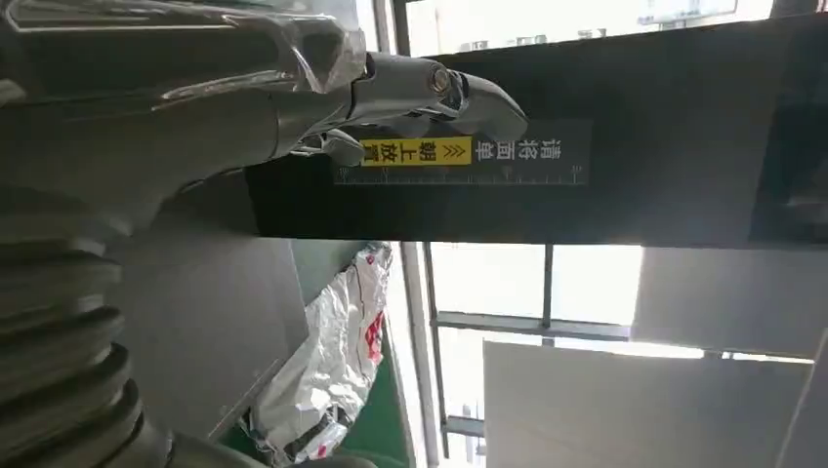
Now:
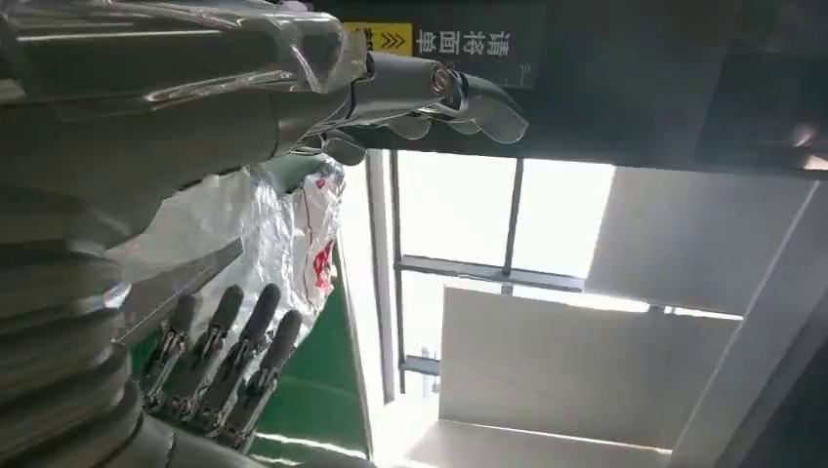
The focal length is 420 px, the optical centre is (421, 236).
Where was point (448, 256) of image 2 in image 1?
[485, 311]
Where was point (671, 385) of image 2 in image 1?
[742, 440]
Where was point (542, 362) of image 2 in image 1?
[594, 418]
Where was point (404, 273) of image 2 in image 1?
[441, 329]
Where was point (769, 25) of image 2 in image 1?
[805, 121]
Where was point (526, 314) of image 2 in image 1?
[573, 367]
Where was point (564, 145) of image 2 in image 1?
[620, 232]
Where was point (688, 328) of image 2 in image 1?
[755, 374]
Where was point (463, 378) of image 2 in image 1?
[511, 440]
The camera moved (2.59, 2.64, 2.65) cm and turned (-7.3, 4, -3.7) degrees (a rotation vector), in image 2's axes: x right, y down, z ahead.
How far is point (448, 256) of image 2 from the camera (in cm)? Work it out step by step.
Same point in image 1: (485, 311)
Lens distortion: small
Corrected for the turn = (485, 311) rotated by (7.3, -4, 3.7) degrees = (451, 259)
Disparity in x = 451 − 448 = 3 px, too small to triangulate
Estimated depth ≈ 315.3 cm
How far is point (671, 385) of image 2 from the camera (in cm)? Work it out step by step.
Same point in image 1: (742, 440)
Lens distortion: small
Corrected for the turn = (742, 440) rotated by (7.3, -4, 3.7) degrees = (672, 387)
Disparity in y = 387 − 385 = 2 px, too small to triangulate
Estimated depth ≈ 268.1 cm
